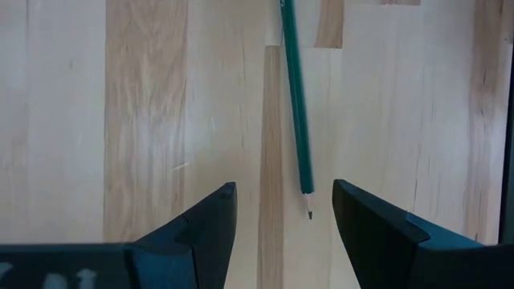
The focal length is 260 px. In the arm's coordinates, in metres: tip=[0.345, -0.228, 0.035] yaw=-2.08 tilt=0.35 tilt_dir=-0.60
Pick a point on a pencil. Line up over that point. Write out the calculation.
Pencil: at (309, 181)
Spot straight below the gripper: (275, 181)
Gap right in the picture ≈ 0.019 m
Gap up in the picture ≈ 0.000 m
Picture right, in the arm's axes = (cos(yaw), sin(yaw)) = (cos(-2.08), sin(-2.08)) = (-0.487, -0.873)
Picture up, in the arm's axes = (-sin(yaw), cos(yaw)) = (0.873, -0.487)
Move = gap right · picture right + gap up · picture up = 0.019 · (-0.487, -0.873) + 0.000 · (0.873, -0.487) = (-0.009, -0.017) m
Target = tip + move = (0.345, -0.228) + (-0.009, -0.017) = (0.336, -0.245) m
Distance to move = √((-0.009)² + (-0.017)²) = 0.019 m
Lined up already (within 0.02 m)? 0.019 < 0.02, so yes
